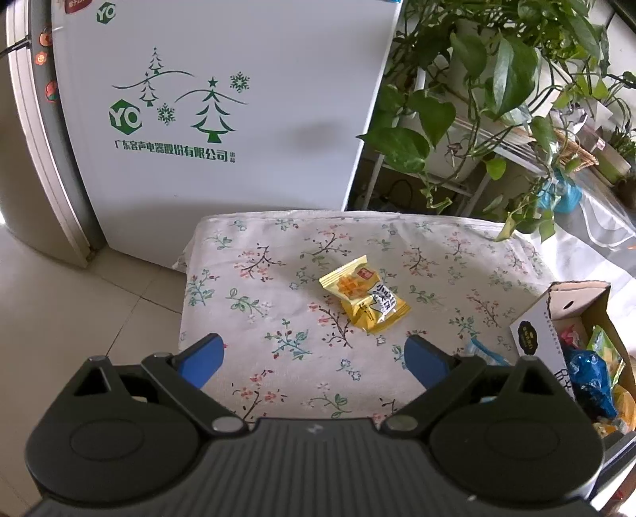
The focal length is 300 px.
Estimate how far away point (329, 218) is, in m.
0.392
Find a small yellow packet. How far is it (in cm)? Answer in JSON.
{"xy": [369, 304], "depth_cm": 29.0}
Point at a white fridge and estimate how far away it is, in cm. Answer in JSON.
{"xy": [193, 108], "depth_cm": 31.0}
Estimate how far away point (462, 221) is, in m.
0.443
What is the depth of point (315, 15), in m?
0.210
